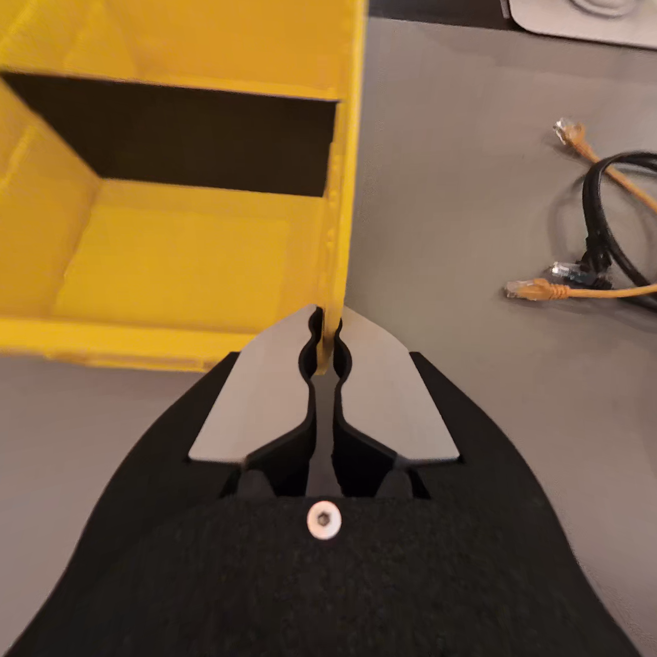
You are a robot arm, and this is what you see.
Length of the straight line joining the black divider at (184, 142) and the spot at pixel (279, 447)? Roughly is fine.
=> It comes to 22 cm.
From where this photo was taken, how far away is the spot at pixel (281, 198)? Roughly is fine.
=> It's about 22 cm away.
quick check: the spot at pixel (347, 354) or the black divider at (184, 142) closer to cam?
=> The spot at pixel (347, 354) is in front.
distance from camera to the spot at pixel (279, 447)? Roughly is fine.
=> Its depth is about 7 cm.
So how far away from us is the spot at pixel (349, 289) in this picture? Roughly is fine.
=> It's about 21 cm away.
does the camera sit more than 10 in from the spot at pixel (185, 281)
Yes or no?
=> no
